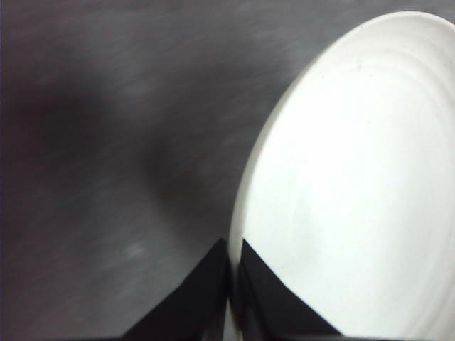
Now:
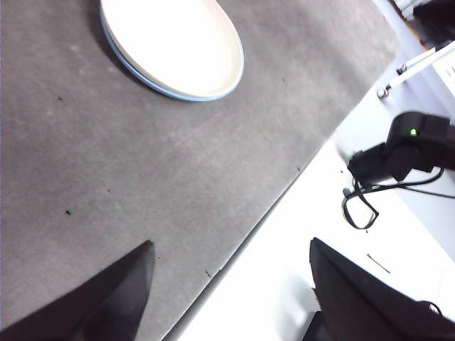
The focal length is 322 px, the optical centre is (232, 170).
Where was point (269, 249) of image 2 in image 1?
out of view
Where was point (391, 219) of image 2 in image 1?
out of view
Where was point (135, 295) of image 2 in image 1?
on the gripper
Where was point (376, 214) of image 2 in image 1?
out of view
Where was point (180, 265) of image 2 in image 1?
out of view
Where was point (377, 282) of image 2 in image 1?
on the gripper
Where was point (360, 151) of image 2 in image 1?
out of view
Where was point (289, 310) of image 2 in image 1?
out of view
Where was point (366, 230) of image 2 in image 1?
out of view
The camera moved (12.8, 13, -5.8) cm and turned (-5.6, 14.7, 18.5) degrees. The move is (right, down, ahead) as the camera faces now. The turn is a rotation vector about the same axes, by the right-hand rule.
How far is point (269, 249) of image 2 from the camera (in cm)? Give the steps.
Same point in image 1: out of view, so can't triangulate
Estimated depth ≈ 41.8 cm
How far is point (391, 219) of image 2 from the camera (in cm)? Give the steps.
Same point in image 1: out of view, so can't triangulate
Estimated depth ≈ 57.8 cm
